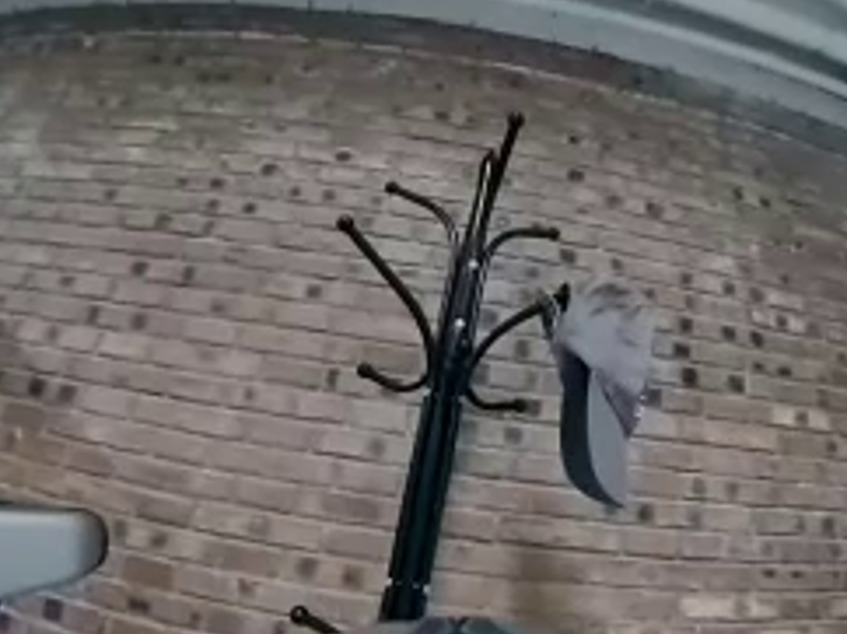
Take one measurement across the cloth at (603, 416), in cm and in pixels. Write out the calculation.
Actual span ≈ 24.0 cm
Edge pixels: (603, 285), (603, 502)
Span in pixels = 502 - 285 = 217 px
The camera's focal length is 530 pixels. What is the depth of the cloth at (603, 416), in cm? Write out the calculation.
Distance from the camera = focal length · actual span / span in pixels = 530 · 24.0 / 217 = 58.6 cm
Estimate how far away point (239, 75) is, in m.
1.247
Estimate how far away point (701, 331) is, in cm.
113.3
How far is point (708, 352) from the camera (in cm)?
111.6
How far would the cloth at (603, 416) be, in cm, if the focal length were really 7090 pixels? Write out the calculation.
Distance from the camera = focal length · actual span / span in pixels = 7090 · 24.0 / 217 = 784.1 cm
